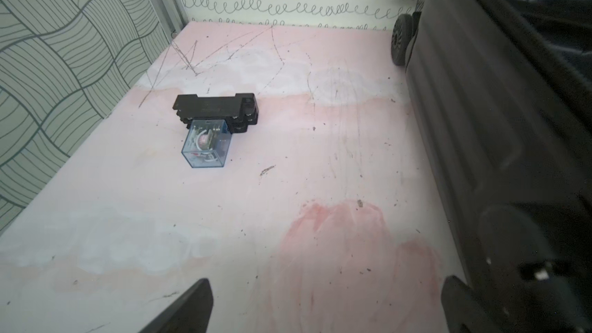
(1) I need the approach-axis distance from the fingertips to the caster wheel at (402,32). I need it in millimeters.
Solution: 241 millimeters ahead.
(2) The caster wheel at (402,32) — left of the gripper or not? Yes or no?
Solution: No
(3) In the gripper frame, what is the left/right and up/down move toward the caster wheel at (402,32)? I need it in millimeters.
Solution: The gripper should go 85 millimeters to the right and 90 millimeters up.
